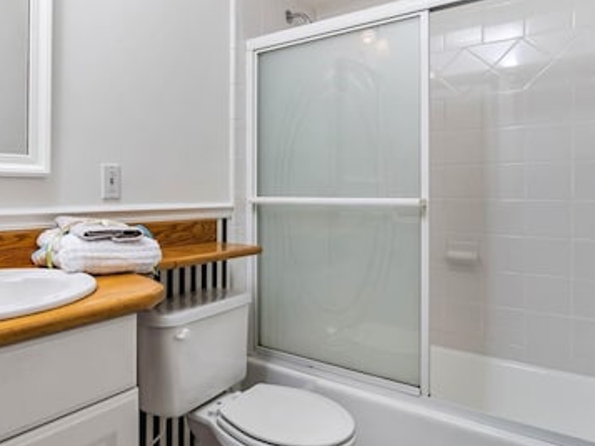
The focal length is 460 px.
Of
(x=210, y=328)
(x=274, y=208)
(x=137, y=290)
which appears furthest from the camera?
(x=274, y=208)

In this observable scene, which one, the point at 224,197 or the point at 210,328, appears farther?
the point at 224,197

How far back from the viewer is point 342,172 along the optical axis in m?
1.90

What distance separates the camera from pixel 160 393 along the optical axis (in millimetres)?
1352

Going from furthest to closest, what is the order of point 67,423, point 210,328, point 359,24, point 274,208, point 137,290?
point 274,208 > point 359,24 > point 210,328 > point 137,290 > point 67,423

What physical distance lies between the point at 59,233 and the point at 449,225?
73.6 inches

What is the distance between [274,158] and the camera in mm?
2071

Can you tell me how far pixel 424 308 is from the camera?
1.78m

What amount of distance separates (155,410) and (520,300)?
174cm

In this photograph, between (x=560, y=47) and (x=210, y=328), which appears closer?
(x=210, y=328)

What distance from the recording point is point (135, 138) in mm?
1575

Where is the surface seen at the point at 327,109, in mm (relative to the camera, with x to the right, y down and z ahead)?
(113, -473, 1914)

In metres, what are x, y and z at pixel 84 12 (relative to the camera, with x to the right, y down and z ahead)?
(-0.70, -0.69, 1.37)

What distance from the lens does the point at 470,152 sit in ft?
7.86

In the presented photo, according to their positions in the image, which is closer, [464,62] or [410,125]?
[410,125]

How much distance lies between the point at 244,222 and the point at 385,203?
652 millimetres

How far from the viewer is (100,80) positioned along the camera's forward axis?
1.44 m

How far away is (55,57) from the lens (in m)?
1.30

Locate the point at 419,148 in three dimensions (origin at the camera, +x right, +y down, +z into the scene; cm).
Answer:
(42, -27, 172)

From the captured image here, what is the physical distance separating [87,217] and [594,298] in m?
2.09

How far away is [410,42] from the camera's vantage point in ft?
5.59

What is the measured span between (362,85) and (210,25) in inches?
27.4

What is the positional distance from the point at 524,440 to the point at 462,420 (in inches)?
6.5
